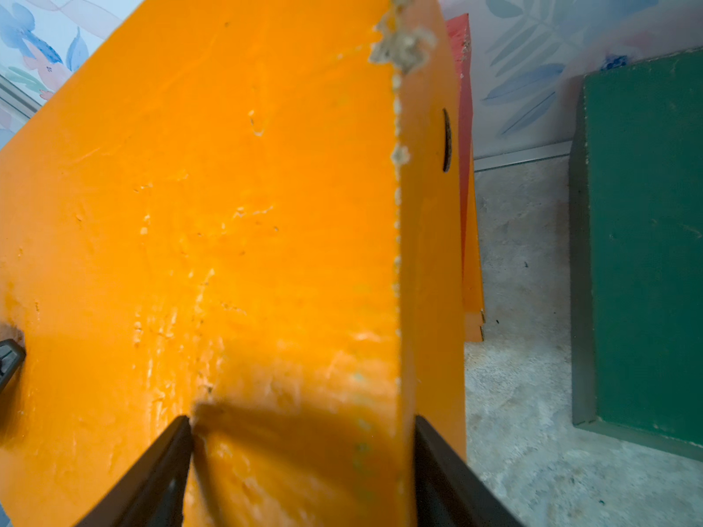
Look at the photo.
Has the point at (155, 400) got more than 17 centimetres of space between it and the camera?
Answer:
No.
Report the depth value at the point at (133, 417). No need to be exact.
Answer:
Approximately 11 centimetres.
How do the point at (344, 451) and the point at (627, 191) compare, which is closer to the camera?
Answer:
The point at (344, 451).
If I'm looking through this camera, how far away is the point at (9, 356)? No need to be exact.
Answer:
Approximately 16 centimetres.
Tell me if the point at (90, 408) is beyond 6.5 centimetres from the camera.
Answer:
Yes.
